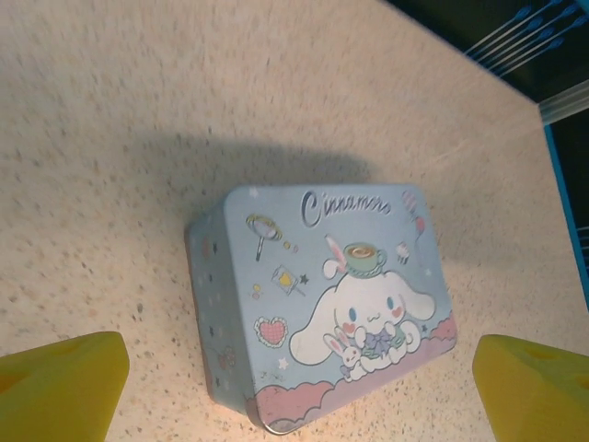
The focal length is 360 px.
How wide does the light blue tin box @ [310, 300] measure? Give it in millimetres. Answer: Approximately 128 mm.
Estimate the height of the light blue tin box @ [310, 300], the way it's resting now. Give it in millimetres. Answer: Approximately 76 mm.
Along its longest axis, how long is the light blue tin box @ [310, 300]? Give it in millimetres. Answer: Approximately 183 mm.
